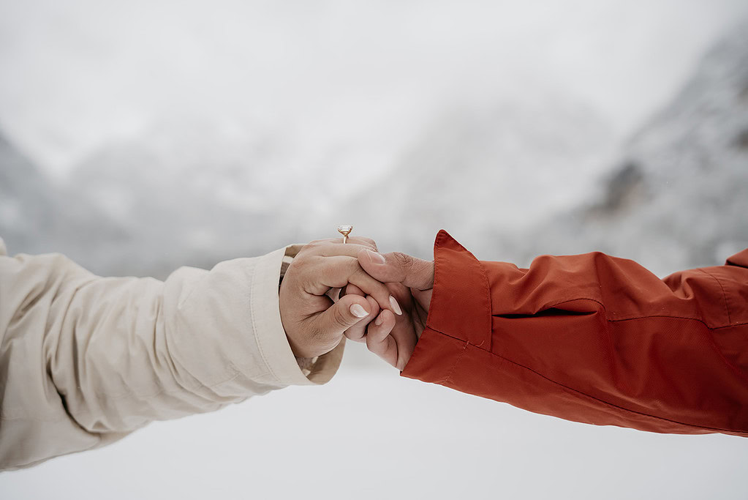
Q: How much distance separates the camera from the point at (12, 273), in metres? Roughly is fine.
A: Close to 0.64 metres.
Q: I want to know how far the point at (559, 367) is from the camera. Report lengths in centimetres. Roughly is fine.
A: Around 64 centimetres.
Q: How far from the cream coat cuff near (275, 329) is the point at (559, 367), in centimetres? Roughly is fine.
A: The distance is about 27 centimetres.
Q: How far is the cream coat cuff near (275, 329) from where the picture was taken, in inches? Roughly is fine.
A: Depth: 26 inches.
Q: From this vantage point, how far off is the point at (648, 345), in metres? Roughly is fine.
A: It's 0.64 metres away.
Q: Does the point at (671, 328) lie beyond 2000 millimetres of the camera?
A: no
